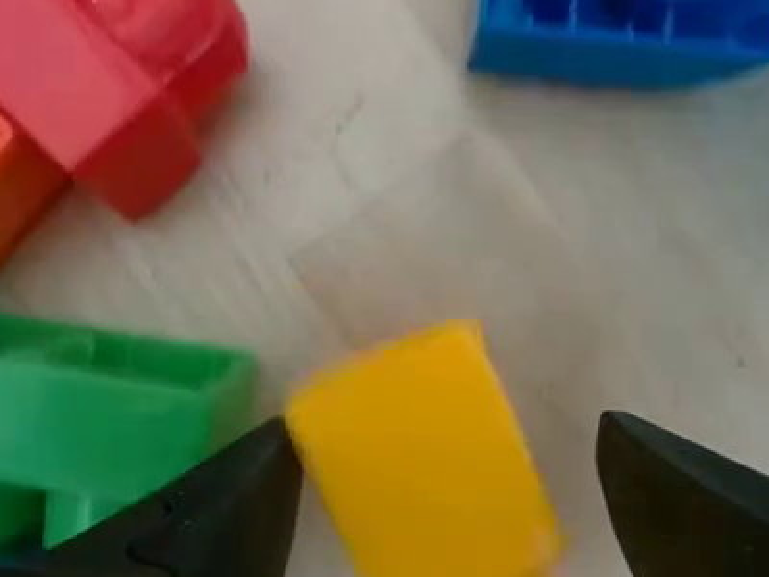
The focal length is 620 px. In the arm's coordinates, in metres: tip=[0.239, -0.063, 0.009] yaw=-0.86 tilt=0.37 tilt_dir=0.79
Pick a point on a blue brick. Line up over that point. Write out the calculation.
Blue brick: at (639, 35)
Where the gripper would land: (447, 437)
Gap right in the image: about 0.030 m
Gap up in the image: about 0.067 m
Image right, in the arm's axes = (cos(yaw), sin(yaw)) = (cos(-0.86), sin(-0.86)) = (0.652, -0.758)
Image up, in the arm's axes = (-sin(yaw), cos(yaw)) = (0.758, 0.652)
Move = gap right * image right + gap up * image up = 0.030 * (0.652, -0.758) + 0.067 * (0.758, 0.652) = (0.070, 0.021) m
Target = tip + move = (0.239, -0.063) + (0.070, 0.021) = (0.309, -0.042) m
Distance to move = sqrt(0.070^2 + 0.021^2) = 0.073 m
Already lined up (within 0.02 m)? 0.073 >= 0.02, so no
